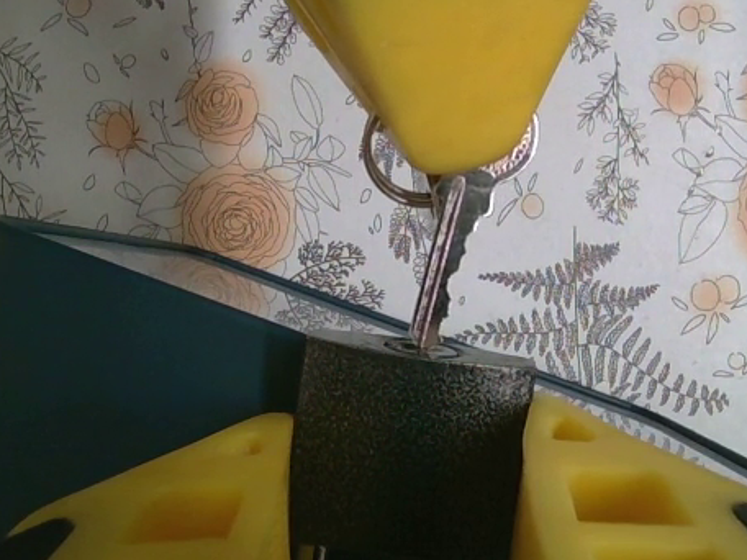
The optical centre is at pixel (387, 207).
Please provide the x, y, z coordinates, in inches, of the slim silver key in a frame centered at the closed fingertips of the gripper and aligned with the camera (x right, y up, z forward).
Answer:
(0.2, 1.0, -0.1)
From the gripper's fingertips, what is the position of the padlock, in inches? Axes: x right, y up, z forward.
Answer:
(0.1, 0.0, -0.4)
